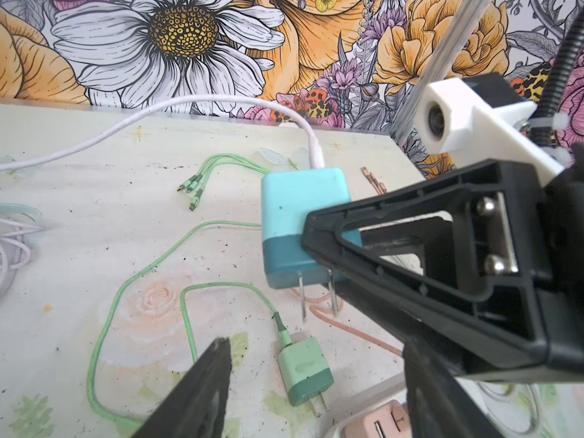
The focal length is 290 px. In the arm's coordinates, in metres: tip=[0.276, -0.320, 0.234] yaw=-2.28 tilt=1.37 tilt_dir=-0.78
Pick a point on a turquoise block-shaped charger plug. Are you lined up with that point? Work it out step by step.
Turquoise block-shaped charger plug: pixel (303, 215)
Going straight down, the gripper lands: below the picture
Gap right in the picture ≈ -0.011 m
Gap up in the picture ≈ 0.046 m
Picture right, in the arm's axes = (cos(yaw), sin(yaw)) = (cos(-2.28), sin(-2.28)) = (-0.651, -0.759)
Picture up, in the arm's axes = (-sin(yaw), cos(yaw)) = (0.759, -0.651)
Move = gap right × picture right + gap up × picture up = -0.011 × (-0.651, -0.759) + 0.046 × (0.759, -0.651) = (0.042, -0.022) m
New position = tip + move = (0.276, -0.320) + (0.042, -0.022) = (0.318, -0.342) m
Distance to move = √(0.042² + (-0.022)²) = 0.047 m
Lined up (within 0.02 m)? 0.047 ≥ 0.02, so no
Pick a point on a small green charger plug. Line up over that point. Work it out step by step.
Small green charger plug: pixel (306, 376)
Going straight down, the gripper lands: below the picture
Gap right in the picture ≈ 0.061 m
Gap up in the picture ≈ 0.067 m
Picture right, in the arm's axes = (cos(yaw), sin(yaw)) = (cos(-2.28), sin(-2.28)) = (-0.651, -0.759)
Picture up, in the arm's axes = (-sin(yaw), cos(yaw)) = (0.759, -0.651)
Move = gap right × picture right + gap up × picture up = 0.061 × (-0.651, -0.759) + 0.067 × (0.759, -0.651) = (0.011, -0.090) m
New position = tip + move = (0.276, -0.320) + (0.011, -0.090) = (0.287, -0.410) m
Distance to move = √(0.011² + (-0.090)²) = 0.091 m
Already lined up (within 0.02 m)? 0.091 ≥ 0.02, so no
